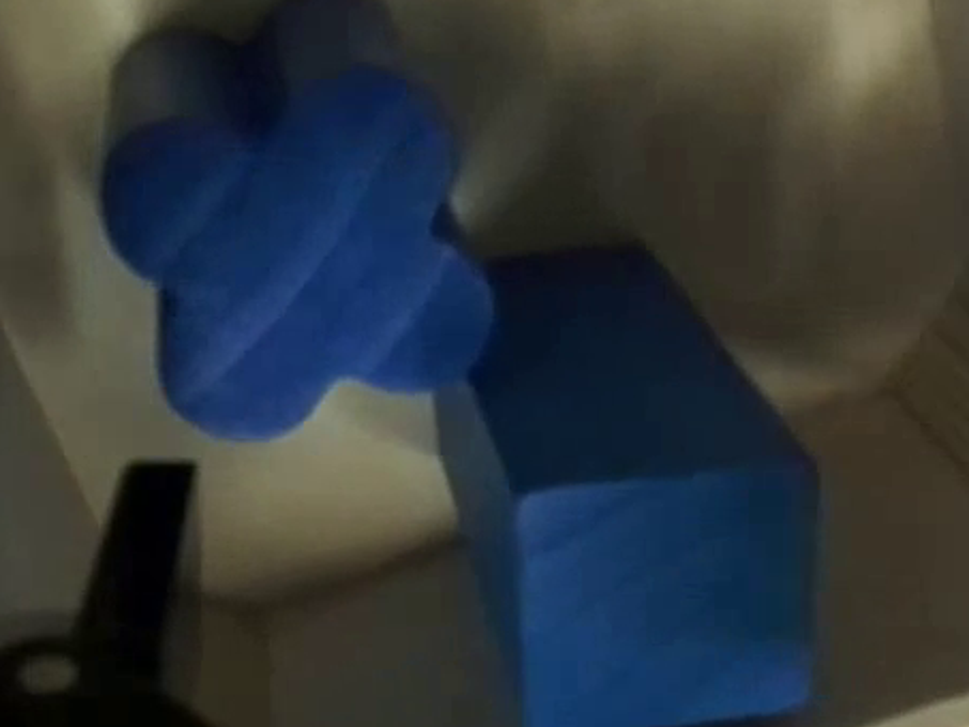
**I'm wondering whether the blue clover block at column 279, row 161 is less wide than 1.9 centimeters.**
No.

**What's the as-the-crow-flies distance from the long blue block at column 632, row 471 to the blue clover block at column 279, row 161, in cm? Number only.**
4.6

